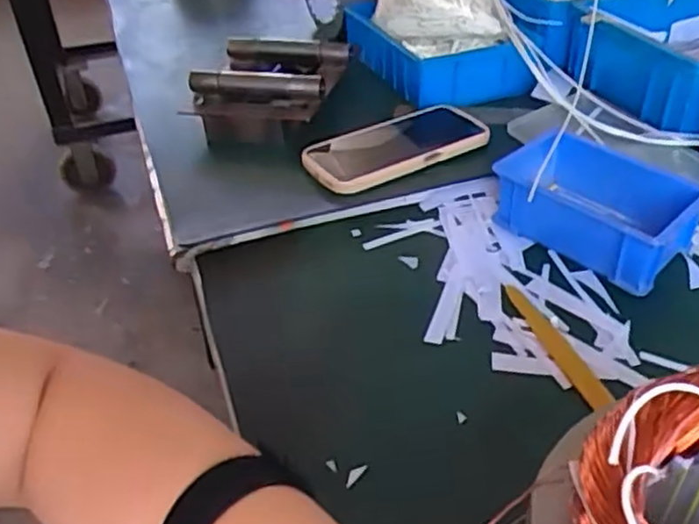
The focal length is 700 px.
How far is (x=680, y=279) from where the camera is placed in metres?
0.52

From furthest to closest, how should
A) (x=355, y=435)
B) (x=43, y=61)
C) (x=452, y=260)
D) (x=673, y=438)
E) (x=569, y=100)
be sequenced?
1. (x=43, y=61)
2. (x=569, y=100)
3. (x=452, y=260)
4. (x=355, y=435)
5. (x=673, y=438)

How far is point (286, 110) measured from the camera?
0.69m

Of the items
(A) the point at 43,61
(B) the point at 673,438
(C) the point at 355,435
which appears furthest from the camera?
(A) the point at 43,61

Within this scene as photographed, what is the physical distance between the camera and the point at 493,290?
51.2 centimetres

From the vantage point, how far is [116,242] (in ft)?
7.08

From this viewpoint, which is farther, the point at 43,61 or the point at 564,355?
the point at 43,61

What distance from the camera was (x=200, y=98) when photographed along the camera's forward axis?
0.71 meters

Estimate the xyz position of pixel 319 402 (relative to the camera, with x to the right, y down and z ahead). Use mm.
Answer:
(-19, 93, 480)

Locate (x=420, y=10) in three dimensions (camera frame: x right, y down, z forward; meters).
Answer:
(0.077, -0.273, 0.748)

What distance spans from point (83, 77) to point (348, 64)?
6.458 feet

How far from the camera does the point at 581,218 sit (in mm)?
509

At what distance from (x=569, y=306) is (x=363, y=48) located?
44.8cm

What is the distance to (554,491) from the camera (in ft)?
0.85

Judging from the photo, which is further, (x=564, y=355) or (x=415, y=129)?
(x=415, y=129)

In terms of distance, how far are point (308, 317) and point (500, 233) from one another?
168 millimetres

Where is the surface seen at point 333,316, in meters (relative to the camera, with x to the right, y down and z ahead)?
(-0.011, 0.040, 0.522)

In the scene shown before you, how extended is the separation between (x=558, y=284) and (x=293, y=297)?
199mm

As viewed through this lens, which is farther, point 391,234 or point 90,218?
point 90,218

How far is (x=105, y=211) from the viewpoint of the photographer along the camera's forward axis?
82.95 inches

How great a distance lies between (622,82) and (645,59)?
0.134 ft

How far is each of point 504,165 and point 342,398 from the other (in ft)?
0.72

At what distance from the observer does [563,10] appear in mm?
724
